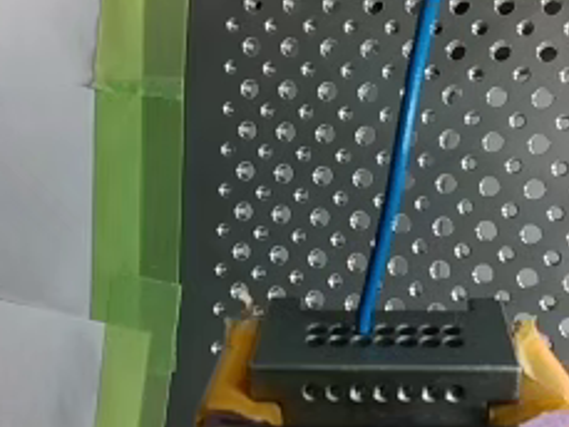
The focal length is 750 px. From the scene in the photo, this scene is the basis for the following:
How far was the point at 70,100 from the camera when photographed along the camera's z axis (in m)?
0.410

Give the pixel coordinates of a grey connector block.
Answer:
(386, 353)

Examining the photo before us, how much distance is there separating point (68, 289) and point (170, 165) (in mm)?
90

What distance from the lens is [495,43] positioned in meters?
0.328

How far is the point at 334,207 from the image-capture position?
0.358 metres

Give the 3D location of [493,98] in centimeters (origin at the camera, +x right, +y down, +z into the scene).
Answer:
(9.4, -5.2, 33.1)

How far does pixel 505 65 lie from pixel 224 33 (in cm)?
13.8

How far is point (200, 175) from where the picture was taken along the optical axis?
384 millimetres

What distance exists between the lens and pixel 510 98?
0.326 m

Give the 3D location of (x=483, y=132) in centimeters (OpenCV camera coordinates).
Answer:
(8.9, -3.7, 33.1)

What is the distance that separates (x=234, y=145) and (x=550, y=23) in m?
0.159

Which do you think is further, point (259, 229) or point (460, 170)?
point (259, 229)

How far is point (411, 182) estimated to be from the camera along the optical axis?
1.126ft

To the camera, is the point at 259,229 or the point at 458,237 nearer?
the point at 458,237

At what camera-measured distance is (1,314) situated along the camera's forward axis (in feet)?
1.417

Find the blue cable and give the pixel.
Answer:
[408, 132]

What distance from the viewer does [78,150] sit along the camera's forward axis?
0.409m

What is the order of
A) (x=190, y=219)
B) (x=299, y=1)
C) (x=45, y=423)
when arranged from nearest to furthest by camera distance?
(x=299, y=1) → (x=190, y=219) → (x=45, y=423)

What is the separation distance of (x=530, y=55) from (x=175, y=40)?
0.174 m
